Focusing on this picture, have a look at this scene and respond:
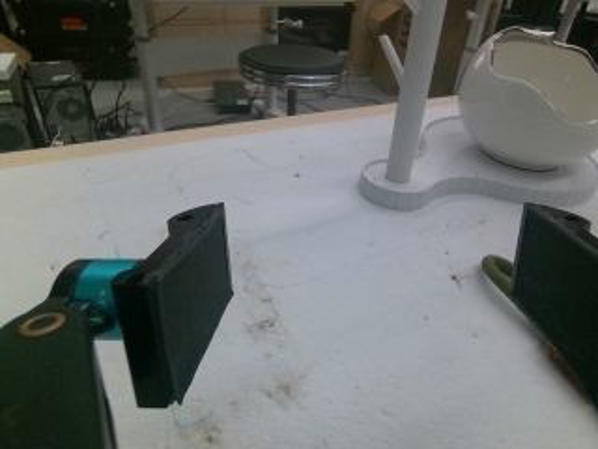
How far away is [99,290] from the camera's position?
0.261ft

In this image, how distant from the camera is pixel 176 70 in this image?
1.75m

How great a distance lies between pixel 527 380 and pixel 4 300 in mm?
262

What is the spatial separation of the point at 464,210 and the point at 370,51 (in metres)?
2.78

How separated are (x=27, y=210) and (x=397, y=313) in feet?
0.81

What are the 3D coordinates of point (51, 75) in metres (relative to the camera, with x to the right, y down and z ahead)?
(-0.821, -0.496, 1.426)

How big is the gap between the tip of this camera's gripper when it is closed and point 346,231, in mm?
168

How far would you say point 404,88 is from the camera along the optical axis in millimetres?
279

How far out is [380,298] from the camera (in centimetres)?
22.8

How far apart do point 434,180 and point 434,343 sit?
0.16 metres

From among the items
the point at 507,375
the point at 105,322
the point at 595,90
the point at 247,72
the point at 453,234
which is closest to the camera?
the point at 105,322

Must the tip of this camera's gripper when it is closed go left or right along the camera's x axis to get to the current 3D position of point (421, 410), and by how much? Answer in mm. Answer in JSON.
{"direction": "right", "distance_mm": 33}

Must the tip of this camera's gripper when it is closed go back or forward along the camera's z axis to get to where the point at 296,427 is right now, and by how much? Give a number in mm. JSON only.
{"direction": "forward", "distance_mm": 53}

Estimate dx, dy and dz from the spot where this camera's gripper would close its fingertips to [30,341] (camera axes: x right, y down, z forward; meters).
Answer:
(-0.059, 0.009, -0.050)

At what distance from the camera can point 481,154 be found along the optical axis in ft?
1.21

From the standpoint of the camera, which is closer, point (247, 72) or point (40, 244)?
point (40, 244)

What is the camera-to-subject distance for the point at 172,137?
0.39 metres

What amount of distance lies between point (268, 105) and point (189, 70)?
446 millimetres

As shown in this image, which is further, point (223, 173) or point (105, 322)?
point (223, 173)

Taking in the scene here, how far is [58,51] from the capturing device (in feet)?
7.69

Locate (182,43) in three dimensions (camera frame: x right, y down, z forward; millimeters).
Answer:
(-475, -740, 1708)

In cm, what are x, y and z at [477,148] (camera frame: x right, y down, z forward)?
(17.3, -7.4, 37.9)

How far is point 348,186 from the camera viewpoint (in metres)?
0.33

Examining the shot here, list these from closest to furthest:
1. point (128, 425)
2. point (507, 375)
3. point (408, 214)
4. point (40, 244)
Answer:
point (128, 425) < point (507, 375) < point (40, 244) < point (408, 214)

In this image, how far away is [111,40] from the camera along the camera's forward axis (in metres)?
2.35

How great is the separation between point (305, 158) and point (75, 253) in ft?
0.65

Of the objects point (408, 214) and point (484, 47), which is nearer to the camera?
point (408, 214)
